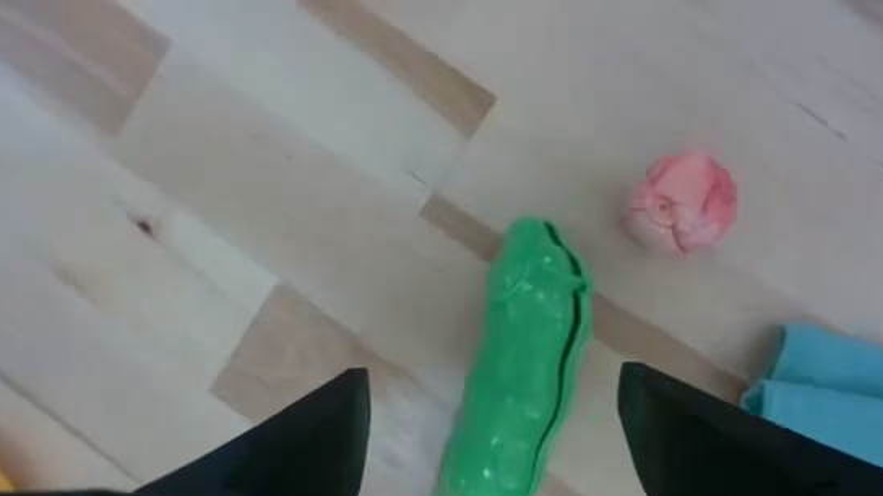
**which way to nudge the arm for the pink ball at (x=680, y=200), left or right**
Right

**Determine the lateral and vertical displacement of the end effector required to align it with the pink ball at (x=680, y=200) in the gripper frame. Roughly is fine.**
Right by 0.05 metres / up by 0.03 metres

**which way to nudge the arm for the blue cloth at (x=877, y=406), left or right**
Right

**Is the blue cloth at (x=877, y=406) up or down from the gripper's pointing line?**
Down

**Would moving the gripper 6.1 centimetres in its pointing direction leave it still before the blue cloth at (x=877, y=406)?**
No

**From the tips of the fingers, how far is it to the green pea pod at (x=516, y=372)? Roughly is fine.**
About 0.03 metres

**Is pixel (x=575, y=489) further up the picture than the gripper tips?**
No

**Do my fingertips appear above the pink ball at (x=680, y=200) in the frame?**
No

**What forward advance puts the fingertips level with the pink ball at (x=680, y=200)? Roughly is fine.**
About 0.04 metres

